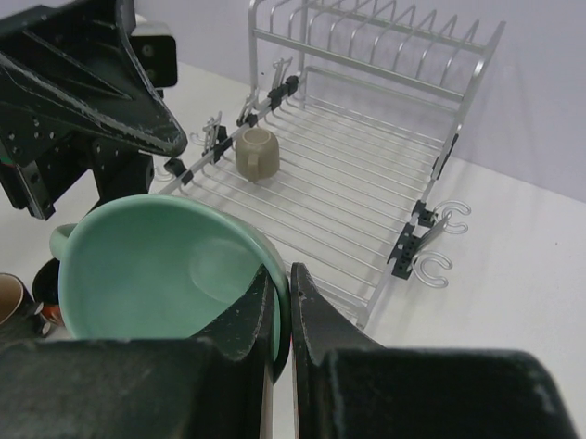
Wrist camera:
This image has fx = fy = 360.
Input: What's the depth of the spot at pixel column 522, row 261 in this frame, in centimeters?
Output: 50.7 cm
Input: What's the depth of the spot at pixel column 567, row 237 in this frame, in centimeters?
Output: 54.1 cm
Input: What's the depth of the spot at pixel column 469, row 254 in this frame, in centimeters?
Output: 51.2 cm
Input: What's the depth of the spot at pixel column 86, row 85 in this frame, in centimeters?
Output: 15.5 cm
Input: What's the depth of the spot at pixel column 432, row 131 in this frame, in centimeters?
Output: 65.3 cm
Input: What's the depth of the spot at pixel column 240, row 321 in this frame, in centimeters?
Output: 8.8 cm
